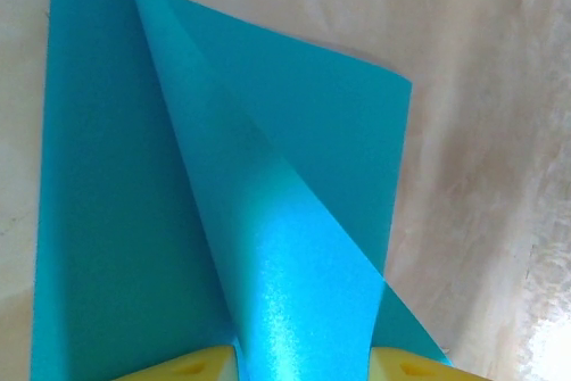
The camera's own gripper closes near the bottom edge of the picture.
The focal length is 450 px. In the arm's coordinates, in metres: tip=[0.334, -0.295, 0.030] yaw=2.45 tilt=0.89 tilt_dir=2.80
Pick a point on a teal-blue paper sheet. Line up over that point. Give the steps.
Teal-blue paper sheet: pixel (223, 150)
Spot straight below the gripper: (302, 368)
Offset right in the picture ≈ -0.016 m
Offset up in the picture ≈ 0.046 m
Picture right, in the arm's axes = (cos(yaw), sin(yaw)) = (cos(2.45), sin(2.45)) = (-0.770, 0.638)
Picture up, in the arm's axes = (-sin(yaw), cos(yaw)) = (-0.638, -0.770)
Move = offset right × picture right + offset up × picture up = -0.016 × (-0.770, 0.638) + 0.046 × (-0.638, -0.770) = (-0.017, -0.046) m
New position = tip + move = (0.334, -0.295) + (-0.017, -0.046) = (0.317, -0.341) m
Distance to move = √((-0.017)² + (-0.046)²) = 0.049 m
Already lined up (within 0.02 m)? 0.049 ≥ 0.02, so no
